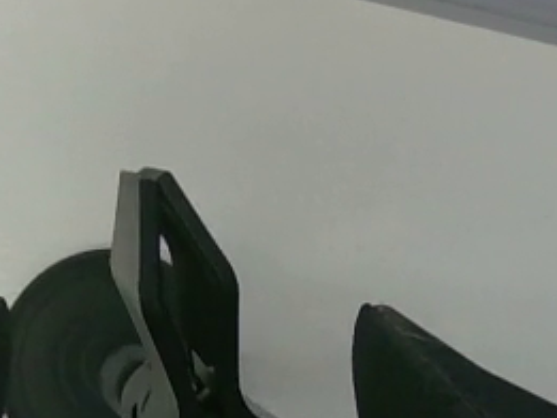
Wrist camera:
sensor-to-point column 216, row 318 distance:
0.139 meters
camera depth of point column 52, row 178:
0.408 meters
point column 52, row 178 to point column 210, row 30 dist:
0.113 meters
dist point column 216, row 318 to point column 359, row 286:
0.311 meters
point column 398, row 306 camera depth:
0.449 meters
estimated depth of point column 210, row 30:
0.439 meters
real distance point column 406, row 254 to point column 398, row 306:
0.027 meters
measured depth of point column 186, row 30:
0.436 meters
